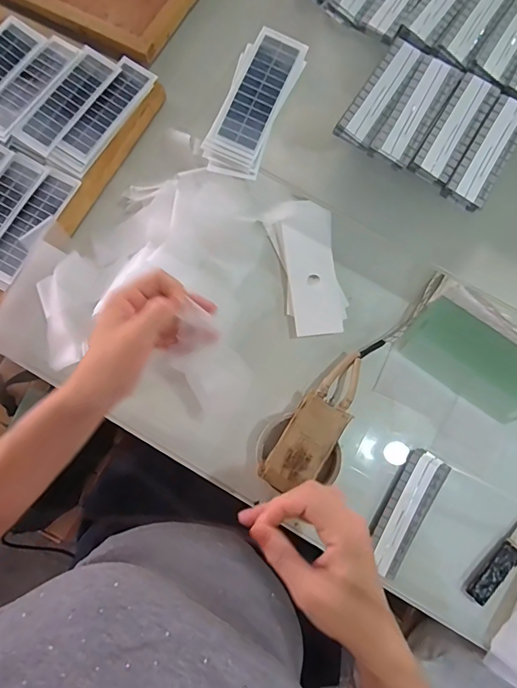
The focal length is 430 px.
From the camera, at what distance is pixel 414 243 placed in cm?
51.8

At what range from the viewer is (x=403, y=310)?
0.516 m

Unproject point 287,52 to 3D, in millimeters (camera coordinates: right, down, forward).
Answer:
(30, -302, 445)

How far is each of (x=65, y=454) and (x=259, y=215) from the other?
33.3 cm

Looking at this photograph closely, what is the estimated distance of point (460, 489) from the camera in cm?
46.3

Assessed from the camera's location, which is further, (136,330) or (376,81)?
(376,81)

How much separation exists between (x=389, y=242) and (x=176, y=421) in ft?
1.089

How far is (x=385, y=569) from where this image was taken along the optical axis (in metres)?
0.441

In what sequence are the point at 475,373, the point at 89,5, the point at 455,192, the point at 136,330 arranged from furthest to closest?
the point at 89,5
the point at 475,373
the point at 455,192
the point at 136,330

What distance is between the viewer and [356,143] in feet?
1.443

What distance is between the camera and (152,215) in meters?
0.494

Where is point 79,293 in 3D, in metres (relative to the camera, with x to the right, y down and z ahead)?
(-0.200, -0.057, 0.480)

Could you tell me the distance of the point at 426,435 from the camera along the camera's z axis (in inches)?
18.89

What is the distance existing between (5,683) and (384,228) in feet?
1.709

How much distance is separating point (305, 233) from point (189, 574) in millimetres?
376

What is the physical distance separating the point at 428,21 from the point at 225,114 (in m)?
0.252

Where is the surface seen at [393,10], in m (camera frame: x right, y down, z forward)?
(0.147, -0.363, 0.469)

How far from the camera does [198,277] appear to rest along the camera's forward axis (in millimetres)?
482

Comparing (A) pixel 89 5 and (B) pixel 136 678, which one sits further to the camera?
(A) pixel 89 5

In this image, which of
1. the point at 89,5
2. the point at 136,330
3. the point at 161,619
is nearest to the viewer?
the point at 161,619

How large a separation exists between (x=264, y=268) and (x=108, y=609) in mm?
366

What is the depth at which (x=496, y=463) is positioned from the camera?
0.475 metres

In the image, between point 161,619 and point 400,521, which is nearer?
point 161,619
